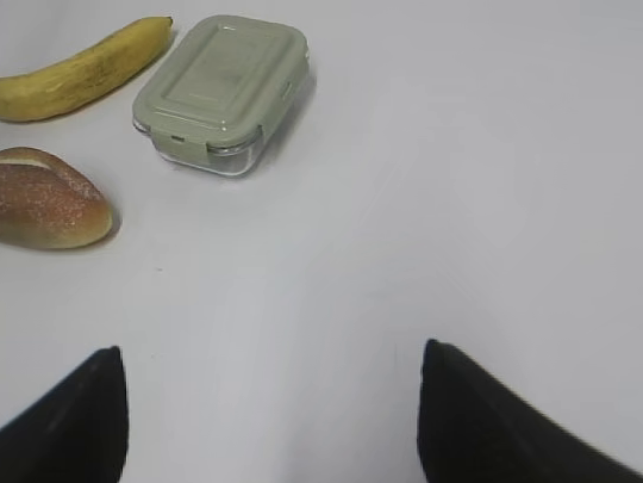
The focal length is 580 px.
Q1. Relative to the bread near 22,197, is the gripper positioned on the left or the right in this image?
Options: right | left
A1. right

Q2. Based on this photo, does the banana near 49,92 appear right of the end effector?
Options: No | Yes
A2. No

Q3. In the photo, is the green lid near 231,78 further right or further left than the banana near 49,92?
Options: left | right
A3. right

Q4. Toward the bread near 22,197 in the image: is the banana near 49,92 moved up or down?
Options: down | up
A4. down

